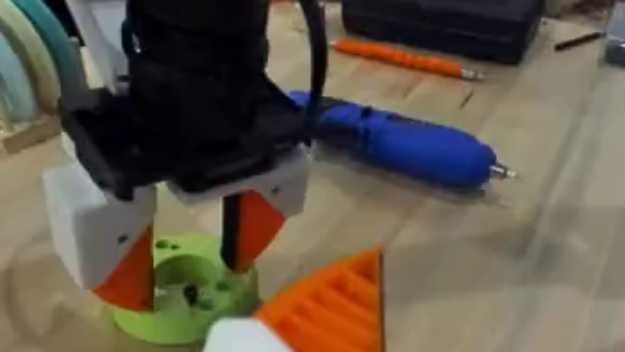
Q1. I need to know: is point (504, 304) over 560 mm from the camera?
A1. No.

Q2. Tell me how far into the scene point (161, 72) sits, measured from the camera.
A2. Somewhere near 280 mm.

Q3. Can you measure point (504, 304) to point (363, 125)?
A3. Just about 205 mm.

